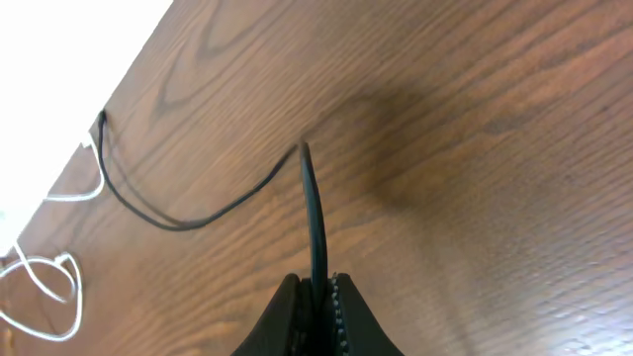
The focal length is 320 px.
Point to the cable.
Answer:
(316,218)

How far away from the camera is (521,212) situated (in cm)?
17.3

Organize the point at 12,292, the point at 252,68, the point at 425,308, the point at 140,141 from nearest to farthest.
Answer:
the point at 425,308
the point at 252,68
the point at 140,141
the point at 12,292

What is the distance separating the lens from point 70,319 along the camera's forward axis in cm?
43.5

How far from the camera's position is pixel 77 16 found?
1.103 ft

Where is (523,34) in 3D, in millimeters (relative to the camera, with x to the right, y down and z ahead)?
(116, -82, 180)

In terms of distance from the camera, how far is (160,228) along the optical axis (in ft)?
1.127

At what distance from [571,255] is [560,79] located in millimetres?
92

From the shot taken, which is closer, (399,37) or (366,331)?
(366,331)

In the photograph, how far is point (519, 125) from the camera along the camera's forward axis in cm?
17.7

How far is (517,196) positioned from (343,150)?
113mm

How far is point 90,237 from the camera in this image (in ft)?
1.393

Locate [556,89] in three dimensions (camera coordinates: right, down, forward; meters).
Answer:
(0.127, -0.048, 0.170)

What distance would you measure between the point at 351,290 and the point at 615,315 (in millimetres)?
154

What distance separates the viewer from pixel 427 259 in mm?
197

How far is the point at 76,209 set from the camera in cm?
45.2

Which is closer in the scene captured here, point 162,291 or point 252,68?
point 252,68

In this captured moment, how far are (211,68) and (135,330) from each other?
296 millimetres
